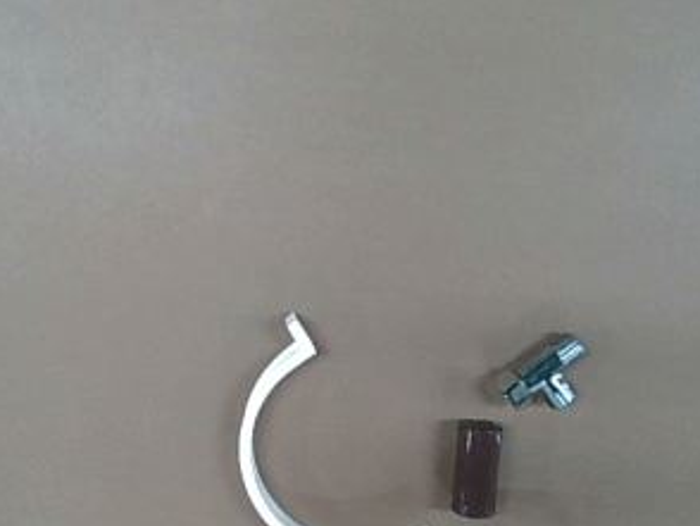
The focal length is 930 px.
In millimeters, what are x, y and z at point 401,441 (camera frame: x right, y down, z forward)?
(34, 122, 628)

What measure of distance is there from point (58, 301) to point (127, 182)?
0.09 meters

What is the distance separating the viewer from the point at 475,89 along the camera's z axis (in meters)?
0.61

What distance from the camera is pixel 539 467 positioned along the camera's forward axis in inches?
24.98

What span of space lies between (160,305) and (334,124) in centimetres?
16.5

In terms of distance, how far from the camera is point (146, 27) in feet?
1.96

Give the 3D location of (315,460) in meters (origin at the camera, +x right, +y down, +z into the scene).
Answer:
(-0.024, 0.136, 0.627)

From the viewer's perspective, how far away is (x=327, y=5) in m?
0.60

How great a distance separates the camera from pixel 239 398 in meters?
0.62

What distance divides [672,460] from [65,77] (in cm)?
47.9

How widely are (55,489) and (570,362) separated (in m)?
0.36

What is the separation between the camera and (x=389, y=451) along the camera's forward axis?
629 mm

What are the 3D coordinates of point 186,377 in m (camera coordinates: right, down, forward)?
(-0.111, 0.078, 0.617)

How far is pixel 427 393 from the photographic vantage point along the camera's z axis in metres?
0.63

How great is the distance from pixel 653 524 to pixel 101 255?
1.377ft

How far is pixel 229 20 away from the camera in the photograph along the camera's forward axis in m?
0.60

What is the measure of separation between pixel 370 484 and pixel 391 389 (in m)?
0.07

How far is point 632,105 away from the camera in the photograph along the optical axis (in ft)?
2.03
